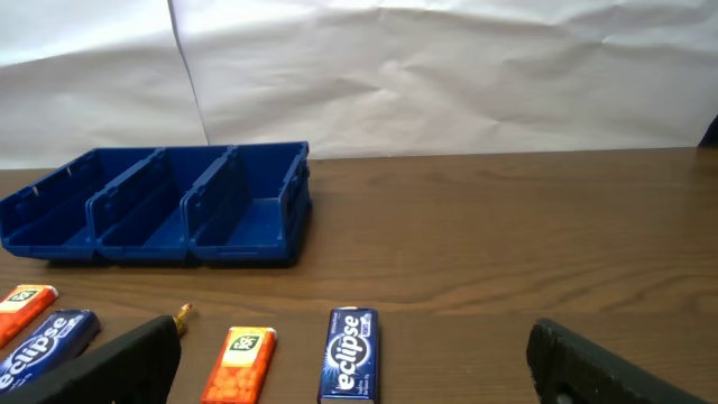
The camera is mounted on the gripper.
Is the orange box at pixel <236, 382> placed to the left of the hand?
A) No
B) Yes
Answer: B
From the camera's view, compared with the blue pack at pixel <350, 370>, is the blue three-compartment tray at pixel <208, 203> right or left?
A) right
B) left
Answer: B
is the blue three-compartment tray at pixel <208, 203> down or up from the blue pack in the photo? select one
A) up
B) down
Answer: A
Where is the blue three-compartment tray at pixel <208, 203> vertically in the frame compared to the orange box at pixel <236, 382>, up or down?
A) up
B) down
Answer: A
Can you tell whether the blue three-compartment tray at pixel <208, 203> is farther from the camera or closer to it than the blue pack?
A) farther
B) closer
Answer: A
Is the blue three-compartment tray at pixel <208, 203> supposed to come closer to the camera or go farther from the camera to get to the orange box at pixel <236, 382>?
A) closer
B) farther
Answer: A
